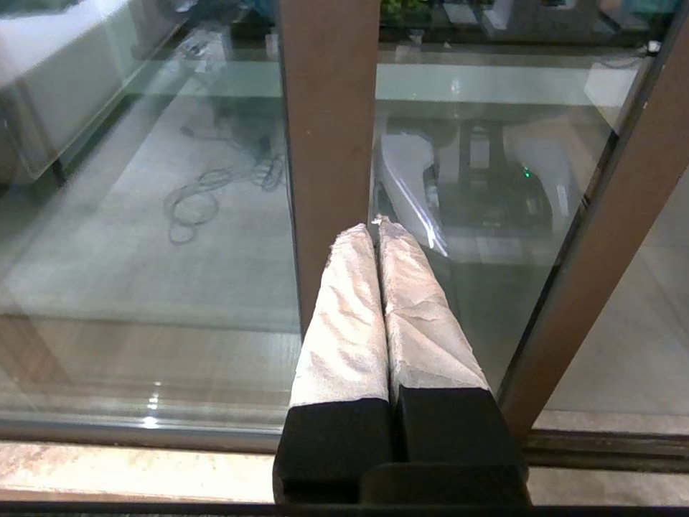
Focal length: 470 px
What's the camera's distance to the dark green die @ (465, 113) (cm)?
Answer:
I can't see the dark green die here.
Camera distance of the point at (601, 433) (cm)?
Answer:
108.0cm
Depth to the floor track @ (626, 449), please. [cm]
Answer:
108.5cm
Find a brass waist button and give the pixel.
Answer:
I can't spot any brass waist button.
